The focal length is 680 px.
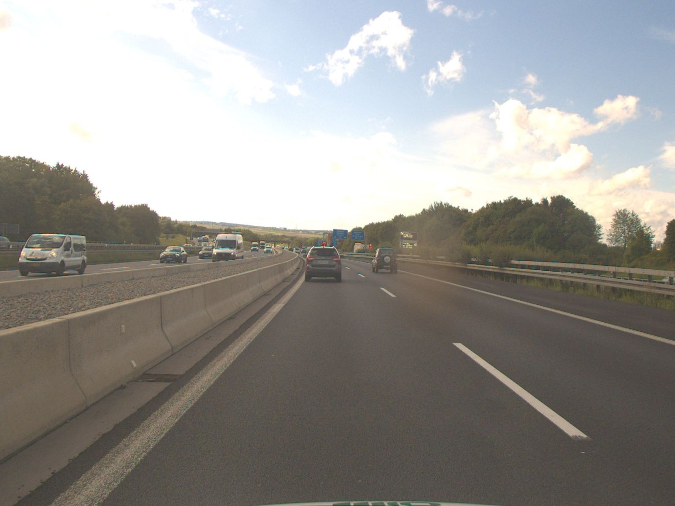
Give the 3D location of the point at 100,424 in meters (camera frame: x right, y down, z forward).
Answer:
(-2.14, 1.48, 6.22)

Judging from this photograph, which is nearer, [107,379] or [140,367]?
[107,379]

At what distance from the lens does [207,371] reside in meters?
8.67

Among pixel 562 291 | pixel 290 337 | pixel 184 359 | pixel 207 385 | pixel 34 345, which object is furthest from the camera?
pixel 562 291

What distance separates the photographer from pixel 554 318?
15.9 metres

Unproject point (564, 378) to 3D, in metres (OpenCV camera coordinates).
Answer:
(2.87, 1.50, 8.55)

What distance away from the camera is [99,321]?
7.65m

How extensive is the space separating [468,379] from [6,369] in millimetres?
5093

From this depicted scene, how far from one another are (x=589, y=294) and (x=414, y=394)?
19.5 meters

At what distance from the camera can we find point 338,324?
1408cm

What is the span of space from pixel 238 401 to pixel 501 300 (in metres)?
16.0

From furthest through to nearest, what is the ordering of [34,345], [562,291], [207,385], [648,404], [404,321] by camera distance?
[562,291] > [404,321] > [207,385] > [648,404] > [34,345]

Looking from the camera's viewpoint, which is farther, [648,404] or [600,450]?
[648,404]

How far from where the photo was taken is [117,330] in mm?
8040

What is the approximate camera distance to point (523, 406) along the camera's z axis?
6.88m

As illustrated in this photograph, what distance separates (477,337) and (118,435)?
7.81 m

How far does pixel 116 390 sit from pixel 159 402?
0.86 metres

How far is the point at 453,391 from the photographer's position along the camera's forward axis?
298 inches

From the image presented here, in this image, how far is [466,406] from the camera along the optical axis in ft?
22.5

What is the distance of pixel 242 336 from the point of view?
40.1 ft

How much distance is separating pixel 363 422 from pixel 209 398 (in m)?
1.85

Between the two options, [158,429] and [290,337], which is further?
[290,337]

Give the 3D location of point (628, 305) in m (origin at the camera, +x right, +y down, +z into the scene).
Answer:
(8.66, 1.48, 20.10)
